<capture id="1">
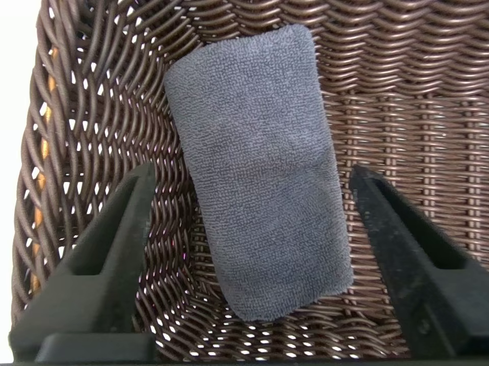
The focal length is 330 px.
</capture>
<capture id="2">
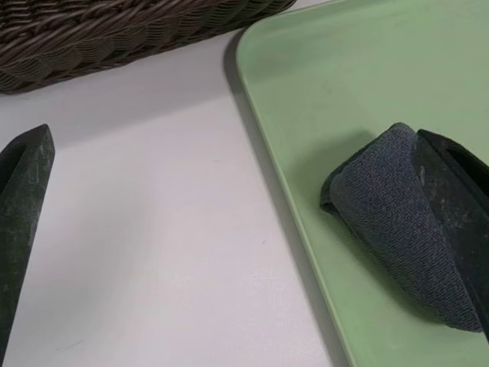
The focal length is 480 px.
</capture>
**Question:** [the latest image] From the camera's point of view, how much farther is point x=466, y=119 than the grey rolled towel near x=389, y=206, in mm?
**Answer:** 77

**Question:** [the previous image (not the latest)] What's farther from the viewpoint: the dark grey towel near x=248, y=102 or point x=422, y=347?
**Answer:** dark grey towel near x=248, y=102

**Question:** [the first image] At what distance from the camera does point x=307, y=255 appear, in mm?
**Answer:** 144

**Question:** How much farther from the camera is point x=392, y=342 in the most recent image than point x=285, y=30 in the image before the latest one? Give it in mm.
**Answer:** 161

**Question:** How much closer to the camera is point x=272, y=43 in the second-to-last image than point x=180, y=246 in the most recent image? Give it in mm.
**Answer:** 172

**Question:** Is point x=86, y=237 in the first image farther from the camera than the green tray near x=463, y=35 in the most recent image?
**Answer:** no

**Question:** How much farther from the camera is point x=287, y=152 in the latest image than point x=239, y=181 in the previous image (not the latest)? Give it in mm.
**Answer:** 187

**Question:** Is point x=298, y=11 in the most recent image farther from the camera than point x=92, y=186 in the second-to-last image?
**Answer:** yes

